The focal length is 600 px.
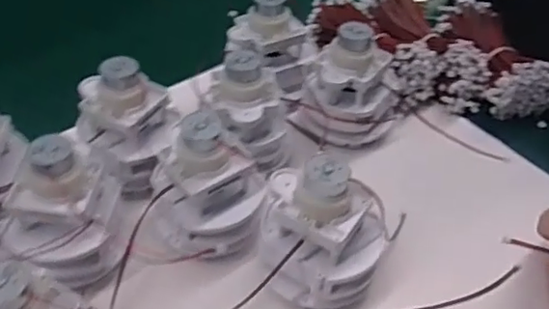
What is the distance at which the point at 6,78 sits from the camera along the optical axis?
890mm

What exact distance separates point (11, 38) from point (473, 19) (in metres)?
0.673

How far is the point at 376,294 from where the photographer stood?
1.189ft

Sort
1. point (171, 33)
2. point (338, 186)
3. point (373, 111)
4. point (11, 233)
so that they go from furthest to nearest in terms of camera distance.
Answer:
point (171, 33), point (373, 111), point (11, 233), point (338, 186)

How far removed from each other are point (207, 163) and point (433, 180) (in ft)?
0.585

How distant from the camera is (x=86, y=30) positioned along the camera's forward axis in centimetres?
98.8

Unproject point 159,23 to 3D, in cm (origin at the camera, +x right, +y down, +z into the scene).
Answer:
(-21.4, -24.4, 110.3)

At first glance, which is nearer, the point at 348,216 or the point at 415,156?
the point at 348,216

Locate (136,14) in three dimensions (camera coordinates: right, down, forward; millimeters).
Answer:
(-249, -252, 1068)

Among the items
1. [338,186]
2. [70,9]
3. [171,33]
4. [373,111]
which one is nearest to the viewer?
[338,186]

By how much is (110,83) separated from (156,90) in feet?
0.112

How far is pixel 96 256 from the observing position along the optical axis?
340 mm

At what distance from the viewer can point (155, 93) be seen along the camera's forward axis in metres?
0.398

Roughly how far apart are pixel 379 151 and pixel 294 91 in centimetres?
7.9

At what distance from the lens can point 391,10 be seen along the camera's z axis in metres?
0.526

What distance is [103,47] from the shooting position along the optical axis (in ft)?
3.371

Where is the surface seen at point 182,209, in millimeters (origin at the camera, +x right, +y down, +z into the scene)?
(-56, 33, 362)

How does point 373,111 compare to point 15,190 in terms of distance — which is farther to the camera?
point 373,111

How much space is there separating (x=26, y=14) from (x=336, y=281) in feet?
2.458

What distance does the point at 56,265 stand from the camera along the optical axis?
32.1 cm

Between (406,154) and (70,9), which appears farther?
(70,9)

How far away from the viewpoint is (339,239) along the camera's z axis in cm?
31.9

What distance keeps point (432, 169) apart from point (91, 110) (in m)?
0.245
